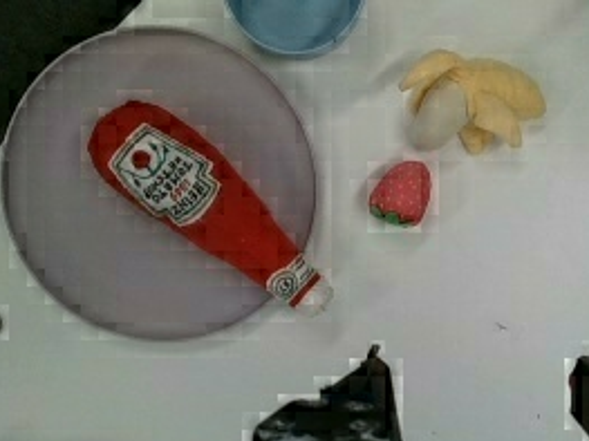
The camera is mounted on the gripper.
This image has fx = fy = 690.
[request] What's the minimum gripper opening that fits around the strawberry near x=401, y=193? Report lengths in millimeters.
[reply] 43
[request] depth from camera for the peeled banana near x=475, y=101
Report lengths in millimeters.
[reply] 548
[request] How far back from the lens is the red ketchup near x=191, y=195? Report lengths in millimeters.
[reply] 521
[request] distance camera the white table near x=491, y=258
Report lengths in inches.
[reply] 22.5
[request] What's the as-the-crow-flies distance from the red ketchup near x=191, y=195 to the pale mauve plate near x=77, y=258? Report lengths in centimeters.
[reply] 11.1
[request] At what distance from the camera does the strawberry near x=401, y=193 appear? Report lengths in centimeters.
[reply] 54.7
